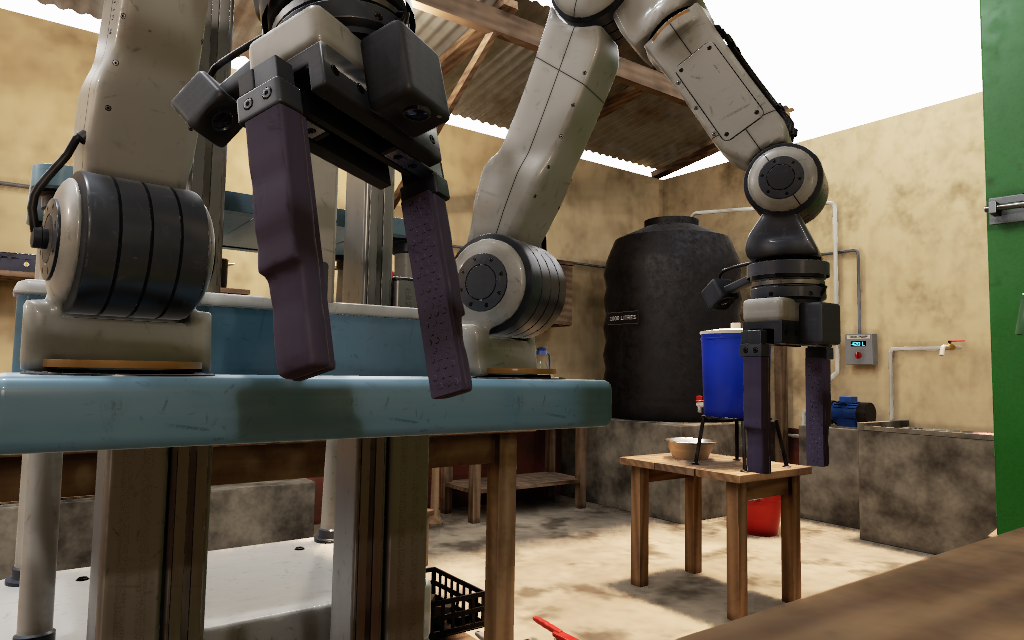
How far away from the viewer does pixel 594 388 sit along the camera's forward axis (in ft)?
2.368

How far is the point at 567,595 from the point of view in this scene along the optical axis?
2.846m

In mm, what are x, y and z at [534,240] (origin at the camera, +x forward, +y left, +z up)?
(766, -25, 89)

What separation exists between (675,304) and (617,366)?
60.1 cm

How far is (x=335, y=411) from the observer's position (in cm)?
55.4

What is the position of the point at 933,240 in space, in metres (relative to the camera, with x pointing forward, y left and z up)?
(4.193, -2.569, 0.485)

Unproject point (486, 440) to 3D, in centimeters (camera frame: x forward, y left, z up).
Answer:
(173.2, 6.4, -30.3)

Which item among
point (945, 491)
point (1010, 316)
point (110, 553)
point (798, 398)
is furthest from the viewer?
point (798, 398)

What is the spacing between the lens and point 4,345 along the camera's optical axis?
3.217 m

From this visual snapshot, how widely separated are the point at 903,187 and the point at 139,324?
4.785m

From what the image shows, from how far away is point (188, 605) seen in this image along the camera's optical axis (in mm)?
700

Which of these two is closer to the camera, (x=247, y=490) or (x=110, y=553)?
(x=110, y=553)

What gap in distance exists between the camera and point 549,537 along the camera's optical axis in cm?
383.0

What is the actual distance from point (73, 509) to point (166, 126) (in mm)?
2875

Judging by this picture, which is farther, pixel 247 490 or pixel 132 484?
pixel 247 490

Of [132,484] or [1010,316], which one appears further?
[1010,316]

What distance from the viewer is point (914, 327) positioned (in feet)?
13.952

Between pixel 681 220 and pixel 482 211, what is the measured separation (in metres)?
4.405

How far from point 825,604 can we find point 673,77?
0.484 metres

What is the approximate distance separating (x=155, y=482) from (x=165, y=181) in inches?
12.34

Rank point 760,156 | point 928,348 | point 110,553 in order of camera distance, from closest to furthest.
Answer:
1. point 760,156
2. point 110,553
3. point 928,348

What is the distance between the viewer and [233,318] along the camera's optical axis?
682mm

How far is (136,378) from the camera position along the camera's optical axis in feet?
1.562
